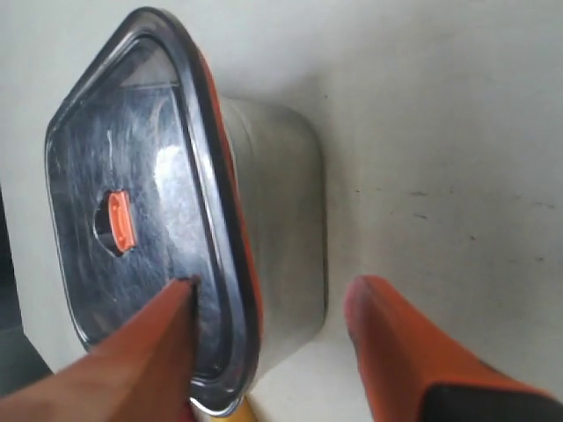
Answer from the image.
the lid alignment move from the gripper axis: 0.056 m left; 0.002 m up
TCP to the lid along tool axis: 0.071 m
